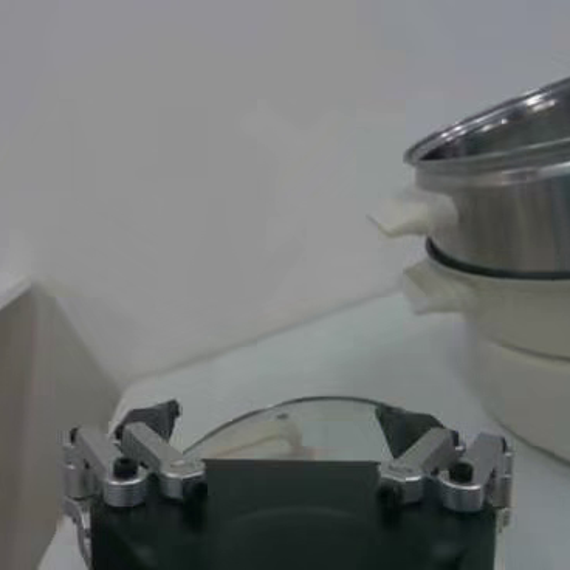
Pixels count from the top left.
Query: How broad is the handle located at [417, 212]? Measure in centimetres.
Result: 5.9
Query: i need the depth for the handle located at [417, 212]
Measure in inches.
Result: 13.3
